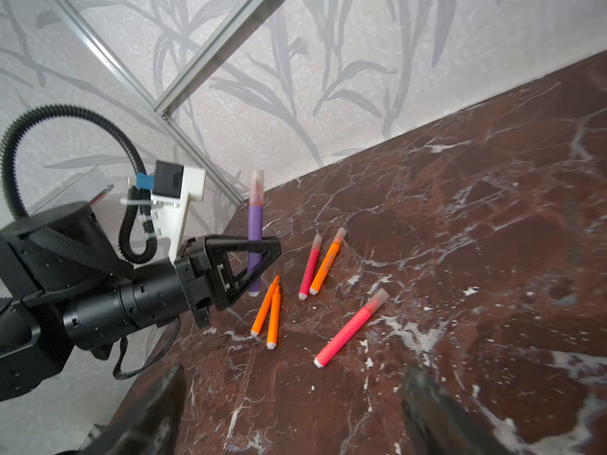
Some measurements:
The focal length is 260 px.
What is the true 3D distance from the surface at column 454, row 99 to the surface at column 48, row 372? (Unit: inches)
around 29.2 inches
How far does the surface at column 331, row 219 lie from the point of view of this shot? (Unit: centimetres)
around 55.6 centimetres
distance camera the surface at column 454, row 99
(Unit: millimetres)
around 564 millimetres
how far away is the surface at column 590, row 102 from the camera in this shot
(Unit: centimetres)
around 38.0 centimetres
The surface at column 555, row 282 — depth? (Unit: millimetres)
around 269 millimetres
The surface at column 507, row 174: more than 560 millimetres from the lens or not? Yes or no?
no
